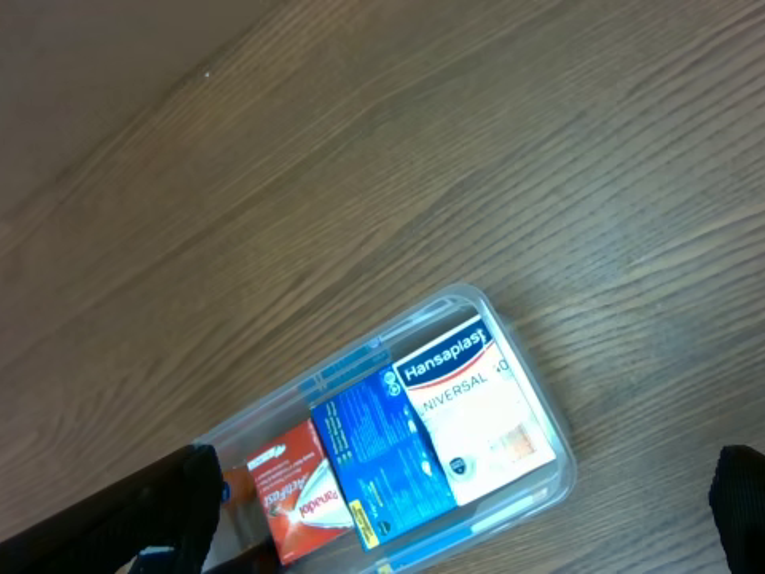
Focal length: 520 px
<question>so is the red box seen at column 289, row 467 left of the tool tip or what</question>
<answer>yep</answer>
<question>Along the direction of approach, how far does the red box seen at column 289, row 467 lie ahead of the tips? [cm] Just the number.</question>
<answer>23.2</answer>
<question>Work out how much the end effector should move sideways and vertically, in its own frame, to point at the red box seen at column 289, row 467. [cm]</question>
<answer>left by 13.3, down by 22.4</answer>
